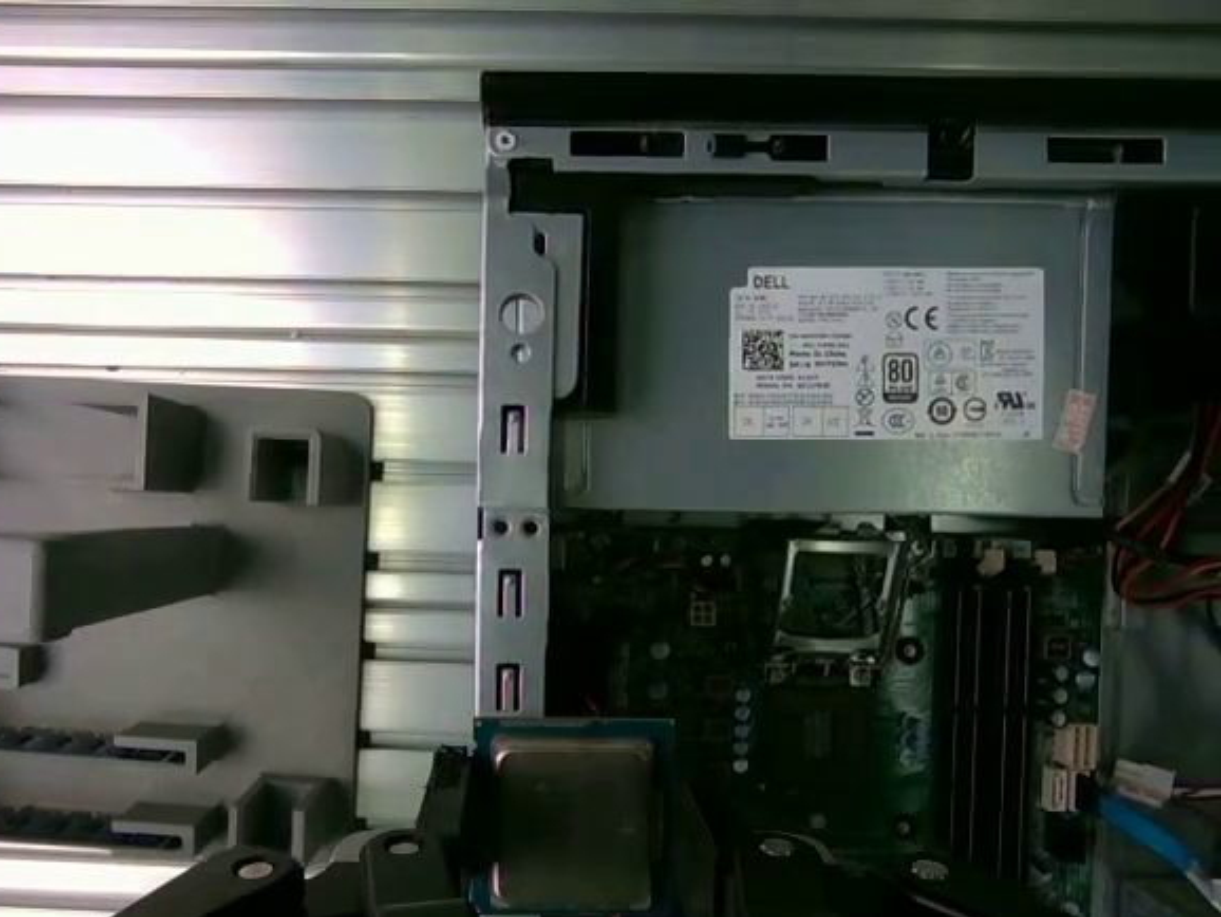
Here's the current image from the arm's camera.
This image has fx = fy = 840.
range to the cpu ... 15.6 centimeters
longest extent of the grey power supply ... 12.2 centimeters
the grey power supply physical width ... 7.7 centimeters
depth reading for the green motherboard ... 35.1 centimeters
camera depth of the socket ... 35.0 centimeters
